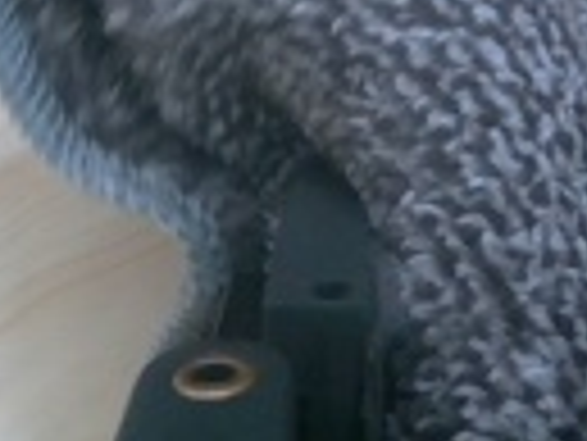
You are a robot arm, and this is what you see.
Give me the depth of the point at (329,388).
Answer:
The point at (329,388) sits about 2.9 in away.
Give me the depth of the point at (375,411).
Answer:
The point at (375,411) sits about 3.0 in away.
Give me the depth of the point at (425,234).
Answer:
The point at (425,234) sits about 3.1 in away.
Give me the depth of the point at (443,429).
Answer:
The point at (443,429) sits about 3.0 in away.
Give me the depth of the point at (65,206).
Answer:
The point at (65,206) sits about 7.6 in away.
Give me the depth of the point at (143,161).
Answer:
The point at (143,161) sits about 4.0 in away.
